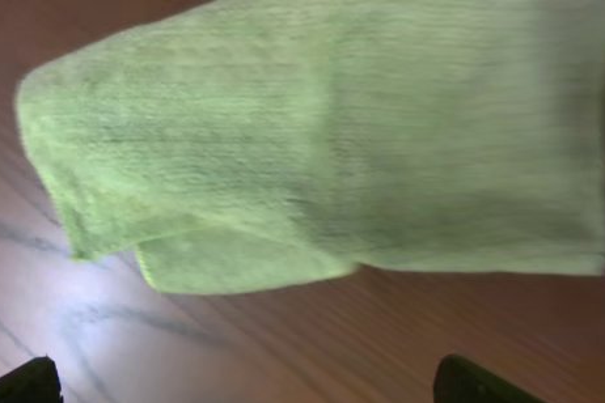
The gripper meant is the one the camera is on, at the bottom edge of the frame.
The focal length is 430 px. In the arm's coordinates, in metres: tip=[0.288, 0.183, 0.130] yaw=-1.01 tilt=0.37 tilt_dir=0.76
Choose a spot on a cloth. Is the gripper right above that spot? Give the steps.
Cloth: pixel (278, 141)
Spot straight below the gripper: (262, 279)
Gap right in the image: about 0.009 m
Gap up in the image: about 0.074 m
Image right, in the arm's axes = (cos(yaw), sin(yaw)) = (cos(-1.01), sin(-1.01)) = (0.532, -0.847)
Image up, in the arm's axes = (-sin(yaw), cos(yaw)) = (0.847, 0.532)
Move = gap right * image right + gap up * image up = 0.009 * (0.532, -0.847) + 0.074 * (0.847, 0.532) = (0.067, 0.032) m
Goal = tip + move = (0.288, 0.183) + (0.067, 0.032) = (0.355, 0.215) m
Length of the move = sqrt(0.067^2 + 0.032^2) = 0.074 m
Lined up (within 0.02 m)? 0.074 >= 0.02, so no
